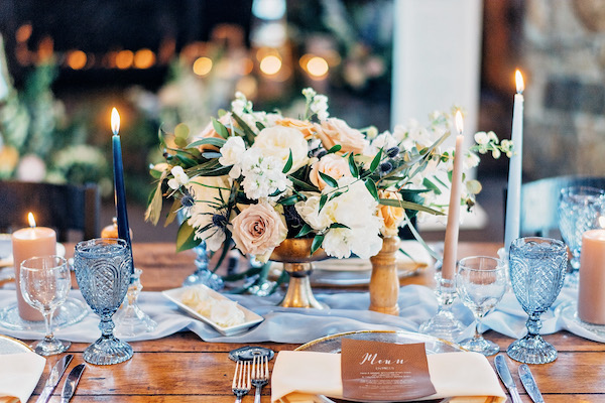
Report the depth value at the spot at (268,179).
1.43 m
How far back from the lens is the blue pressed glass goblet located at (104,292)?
1.42 m
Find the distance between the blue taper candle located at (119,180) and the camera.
1.50 m
